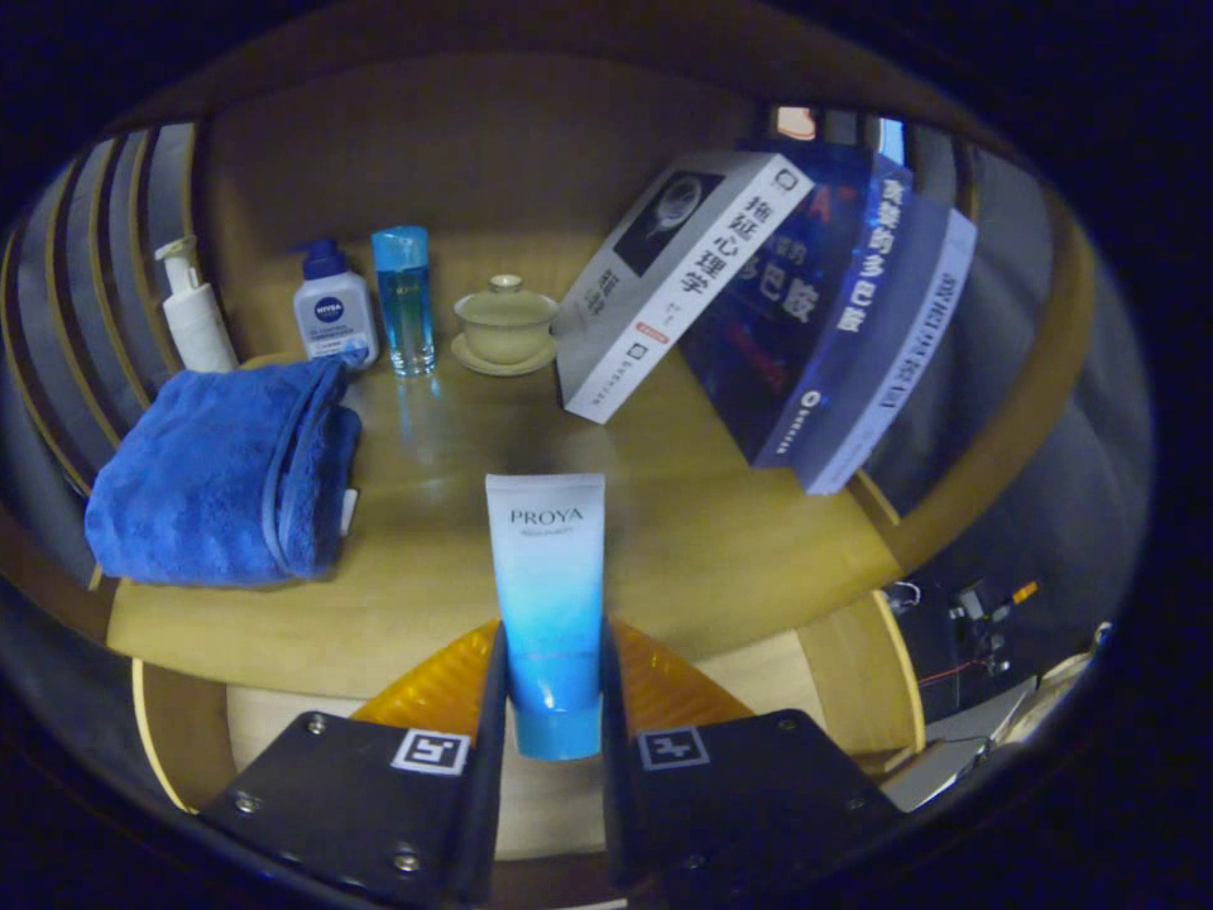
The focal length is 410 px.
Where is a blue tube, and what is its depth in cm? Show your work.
Pixel: (546, 594)
Opposite edges: (500, 618), (603, 618)
Size in the image = 603 − 500 = 103 px
True size ≈ 3.3 cm
Distance = focal length × true size ÷ size in the image = 410 × 3.3 ÷ 103 = 13.1 cm
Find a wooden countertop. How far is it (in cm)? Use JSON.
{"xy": [725, 544], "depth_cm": 22.3}
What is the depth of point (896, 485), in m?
0.224
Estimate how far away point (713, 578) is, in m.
0.207
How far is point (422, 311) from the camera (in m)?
0.285
